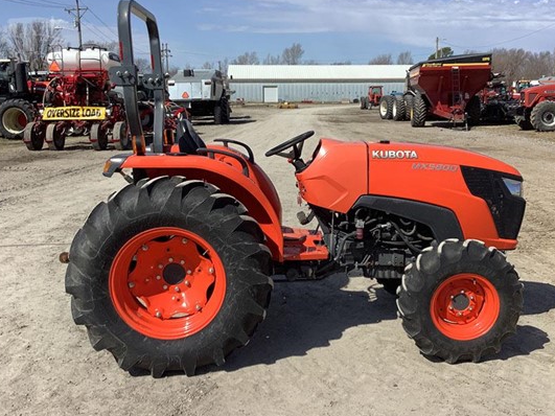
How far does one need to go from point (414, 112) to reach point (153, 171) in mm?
18967

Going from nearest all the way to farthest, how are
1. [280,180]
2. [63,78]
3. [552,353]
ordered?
[552,353]
[280,180]
[63,78]

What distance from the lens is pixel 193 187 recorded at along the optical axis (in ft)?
9.90

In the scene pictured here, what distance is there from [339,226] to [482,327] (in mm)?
1035

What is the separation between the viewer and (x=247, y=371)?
311cm

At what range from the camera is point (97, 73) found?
16.2m

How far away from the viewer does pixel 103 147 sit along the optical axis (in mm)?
14557

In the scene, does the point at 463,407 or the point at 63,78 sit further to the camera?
the point at 63,78

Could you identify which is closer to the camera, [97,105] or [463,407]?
[463,407]

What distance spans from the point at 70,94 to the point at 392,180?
1431 centimetres

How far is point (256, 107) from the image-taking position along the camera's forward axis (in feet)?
176

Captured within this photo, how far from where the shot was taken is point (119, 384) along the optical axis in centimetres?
299

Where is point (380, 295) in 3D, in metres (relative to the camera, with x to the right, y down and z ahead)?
(0.80, 0.67, 4.24)

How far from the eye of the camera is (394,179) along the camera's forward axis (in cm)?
332

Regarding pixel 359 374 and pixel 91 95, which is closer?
pixel 359 374

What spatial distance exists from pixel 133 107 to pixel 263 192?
0.96 metres

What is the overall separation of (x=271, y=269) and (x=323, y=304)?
3.16 ft

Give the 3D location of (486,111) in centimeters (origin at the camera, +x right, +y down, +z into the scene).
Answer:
(859, -397, 2257)

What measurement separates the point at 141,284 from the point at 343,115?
3151 cm

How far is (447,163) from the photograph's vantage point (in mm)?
3347

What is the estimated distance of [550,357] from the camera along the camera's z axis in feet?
10.6

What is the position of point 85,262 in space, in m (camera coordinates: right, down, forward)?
(-1.03, 0.29, 2.97)

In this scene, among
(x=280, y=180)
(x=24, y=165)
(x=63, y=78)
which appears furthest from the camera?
(x=63, y=78)
